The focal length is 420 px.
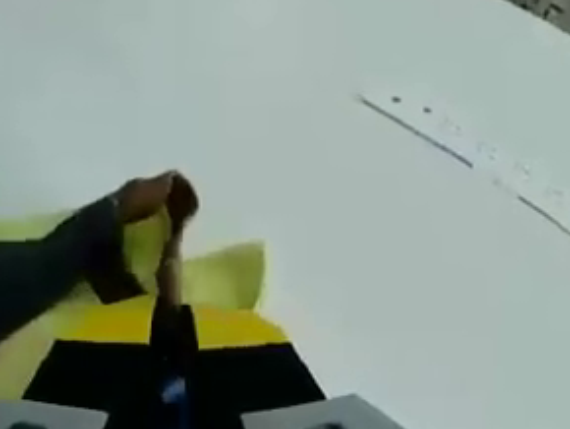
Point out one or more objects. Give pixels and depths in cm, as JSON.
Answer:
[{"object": "white table", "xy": [203, 38], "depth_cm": 42.1}, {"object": "long white strip", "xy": [500, 166], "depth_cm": 35.7}]

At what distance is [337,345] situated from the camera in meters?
0.23

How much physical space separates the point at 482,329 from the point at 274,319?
140 millimetres

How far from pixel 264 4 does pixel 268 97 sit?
0.21 meters

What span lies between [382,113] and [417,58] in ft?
0.47

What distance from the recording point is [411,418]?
0.21 m

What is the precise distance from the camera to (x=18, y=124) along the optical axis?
29.1 cm

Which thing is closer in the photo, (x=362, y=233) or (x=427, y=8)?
(x=362, y=233)

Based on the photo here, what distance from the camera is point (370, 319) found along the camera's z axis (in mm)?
245

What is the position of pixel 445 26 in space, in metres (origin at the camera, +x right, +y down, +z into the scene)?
(0.255, -0.257, 0.548)

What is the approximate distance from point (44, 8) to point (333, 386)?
21.25 inches

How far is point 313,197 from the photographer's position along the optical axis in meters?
0.30

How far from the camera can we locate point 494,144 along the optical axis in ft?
1.24

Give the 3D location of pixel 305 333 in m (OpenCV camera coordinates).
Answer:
(0.014, 0.068, 0.233)

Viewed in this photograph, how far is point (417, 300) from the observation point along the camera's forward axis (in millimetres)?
258

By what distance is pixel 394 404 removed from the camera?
0.697 feet

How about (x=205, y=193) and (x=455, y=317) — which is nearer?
(x=455, y=317)

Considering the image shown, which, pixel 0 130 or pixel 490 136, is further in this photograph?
pixel 490 136
